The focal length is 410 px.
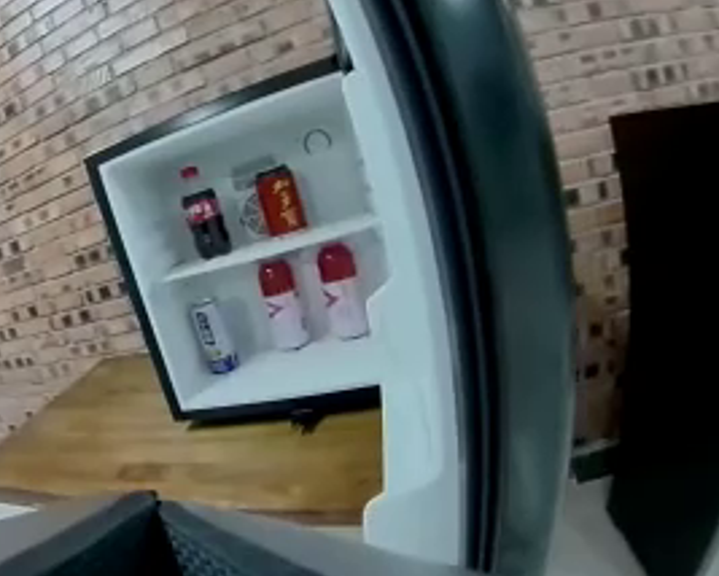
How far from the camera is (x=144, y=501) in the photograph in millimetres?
84

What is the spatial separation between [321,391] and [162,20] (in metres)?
1.00

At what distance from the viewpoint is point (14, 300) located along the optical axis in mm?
1059

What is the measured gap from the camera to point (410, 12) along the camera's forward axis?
0.341 ft

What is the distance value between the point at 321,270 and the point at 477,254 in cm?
62.9

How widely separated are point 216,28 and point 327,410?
940 mm

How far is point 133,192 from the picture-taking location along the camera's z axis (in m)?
0.57

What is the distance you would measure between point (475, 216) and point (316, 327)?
26.58 inches

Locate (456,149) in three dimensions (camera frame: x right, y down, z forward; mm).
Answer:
(27, -36, 114)

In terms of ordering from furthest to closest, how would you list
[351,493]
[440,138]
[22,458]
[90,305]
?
[90,305], [22,458], [351,493], [440,138]

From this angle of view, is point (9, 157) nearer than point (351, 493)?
No

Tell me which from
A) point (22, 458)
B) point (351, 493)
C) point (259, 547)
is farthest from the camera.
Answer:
point (22, 458)

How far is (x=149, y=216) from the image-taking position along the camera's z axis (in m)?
0.60

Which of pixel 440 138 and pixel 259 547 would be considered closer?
pixel 259 547

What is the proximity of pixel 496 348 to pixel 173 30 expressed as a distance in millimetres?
1140

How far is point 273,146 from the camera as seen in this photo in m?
0.71

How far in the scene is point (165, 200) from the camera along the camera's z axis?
2.137ft

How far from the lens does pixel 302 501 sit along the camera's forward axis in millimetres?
464

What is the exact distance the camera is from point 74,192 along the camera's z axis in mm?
982

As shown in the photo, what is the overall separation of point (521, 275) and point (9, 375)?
5.684 ft

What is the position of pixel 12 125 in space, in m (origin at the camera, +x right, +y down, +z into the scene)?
(-1.020, -0.545, 0.893)

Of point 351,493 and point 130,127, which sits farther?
point 130,127

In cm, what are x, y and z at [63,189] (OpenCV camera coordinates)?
(-85.4, -31.4, 97.4)
